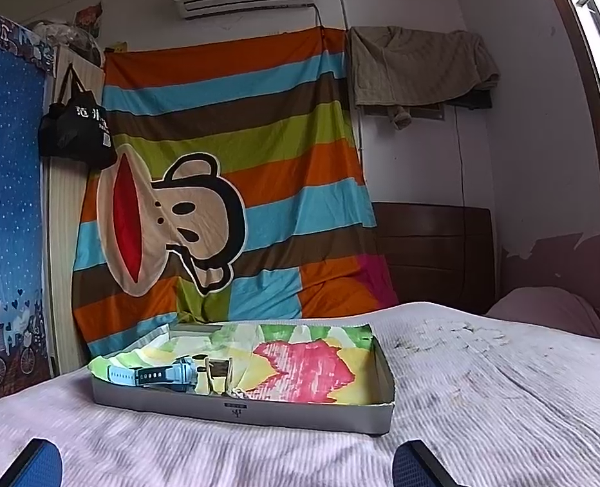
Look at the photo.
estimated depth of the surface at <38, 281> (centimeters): 113
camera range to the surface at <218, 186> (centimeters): 176
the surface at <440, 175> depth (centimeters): 188
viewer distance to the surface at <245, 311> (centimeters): 141
